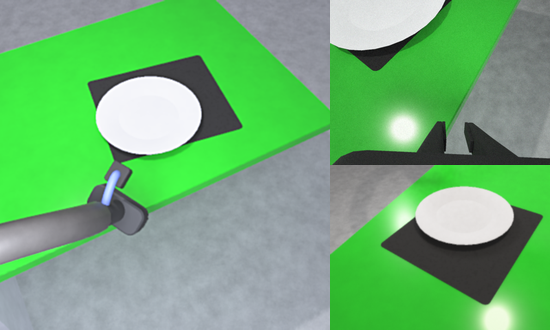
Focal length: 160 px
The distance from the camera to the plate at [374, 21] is three hundred millimetres.
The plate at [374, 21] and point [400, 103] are one hundred eighty-two millimetres apart.
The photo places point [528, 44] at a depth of nine hundred seventy millimetres.
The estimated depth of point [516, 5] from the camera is two hundred ninety-six millimetres.
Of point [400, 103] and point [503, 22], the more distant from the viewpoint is point [503, 22].
